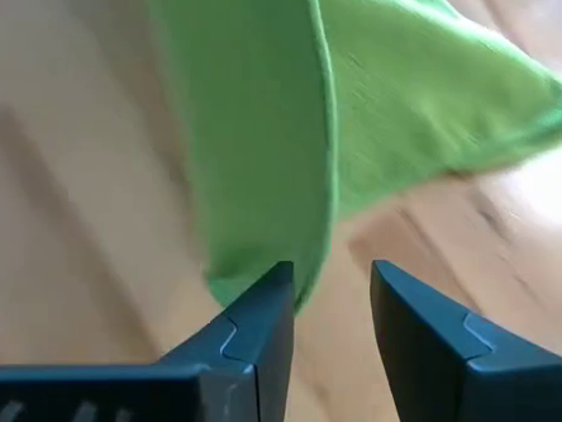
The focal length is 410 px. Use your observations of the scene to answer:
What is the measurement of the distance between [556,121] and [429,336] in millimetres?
241

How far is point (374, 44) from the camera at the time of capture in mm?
217

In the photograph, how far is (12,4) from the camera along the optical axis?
17.5 cm

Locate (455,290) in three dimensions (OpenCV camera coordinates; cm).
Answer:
(8.5, 3.9, 19.8)

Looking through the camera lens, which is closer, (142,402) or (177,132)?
(142,402)

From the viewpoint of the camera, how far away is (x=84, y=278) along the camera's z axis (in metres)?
0.155

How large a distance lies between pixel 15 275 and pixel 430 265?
174mm

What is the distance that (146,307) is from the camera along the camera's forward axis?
0.158 meters

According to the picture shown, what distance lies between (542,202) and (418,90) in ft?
0.319

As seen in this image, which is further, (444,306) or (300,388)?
(300,388)

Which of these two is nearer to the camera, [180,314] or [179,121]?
[180,314]

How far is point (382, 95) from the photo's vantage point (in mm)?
215

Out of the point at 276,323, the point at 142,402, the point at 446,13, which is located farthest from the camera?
the point at 446,13

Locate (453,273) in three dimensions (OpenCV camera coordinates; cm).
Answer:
(8.6, 3.1, 20.0)

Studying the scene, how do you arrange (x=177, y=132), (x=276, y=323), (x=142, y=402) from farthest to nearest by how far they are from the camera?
(x=177, y=132), (x=276, y=323), (x=142, y=402)

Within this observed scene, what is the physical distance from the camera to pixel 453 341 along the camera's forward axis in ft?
0.207

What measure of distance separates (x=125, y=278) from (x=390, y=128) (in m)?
0.144

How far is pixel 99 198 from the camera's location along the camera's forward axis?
164 mm

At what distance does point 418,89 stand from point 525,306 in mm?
128

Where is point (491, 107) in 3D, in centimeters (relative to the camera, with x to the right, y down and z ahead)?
(12.3, -6.1, 23.3)

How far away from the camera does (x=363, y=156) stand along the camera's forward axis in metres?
0.203

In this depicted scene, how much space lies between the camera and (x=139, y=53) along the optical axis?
0.609ft
